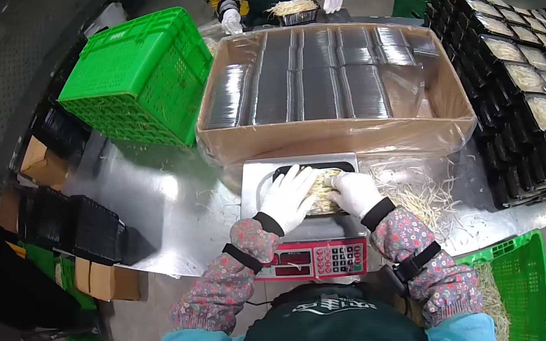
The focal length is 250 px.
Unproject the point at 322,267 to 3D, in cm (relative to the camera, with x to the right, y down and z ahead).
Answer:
(11.5, 23.6, 56.3)

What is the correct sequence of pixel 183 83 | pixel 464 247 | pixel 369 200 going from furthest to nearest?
pixel 183 83 → pixel 464 247 → pixel 369 200

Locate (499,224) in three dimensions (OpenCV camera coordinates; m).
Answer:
(0.700, 0.175, 0.523)

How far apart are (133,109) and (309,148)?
20.32 inches

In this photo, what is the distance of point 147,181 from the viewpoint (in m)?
0.810

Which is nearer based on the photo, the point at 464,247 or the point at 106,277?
the point at 464,247

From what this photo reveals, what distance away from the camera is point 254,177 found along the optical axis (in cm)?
62.8

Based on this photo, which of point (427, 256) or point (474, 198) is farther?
point (474, 198)

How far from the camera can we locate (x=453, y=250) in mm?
537

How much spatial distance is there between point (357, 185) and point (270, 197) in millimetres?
176

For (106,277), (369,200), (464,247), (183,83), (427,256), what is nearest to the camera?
(427,256)

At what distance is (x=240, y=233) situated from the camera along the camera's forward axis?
429 millimetres

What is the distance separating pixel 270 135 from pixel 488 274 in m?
0.954

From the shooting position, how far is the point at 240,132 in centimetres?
59.9

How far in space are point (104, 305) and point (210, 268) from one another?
1.678 m

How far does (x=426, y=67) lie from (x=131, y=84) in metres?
0.921

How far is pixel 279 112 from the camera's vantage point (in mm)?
601

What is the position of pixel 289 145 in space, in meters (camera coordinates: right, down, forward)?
(0.043, -0.066, 0.664)

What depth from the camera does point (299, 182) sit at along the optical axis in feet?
1.708

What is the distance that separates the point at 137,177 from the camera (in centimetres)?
83.1

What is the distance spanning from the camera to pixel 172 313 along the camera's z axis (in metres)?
0.335

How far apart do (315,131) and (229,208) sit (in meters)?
0.338

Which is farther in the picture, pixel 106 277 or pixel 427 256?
pixel 106 277
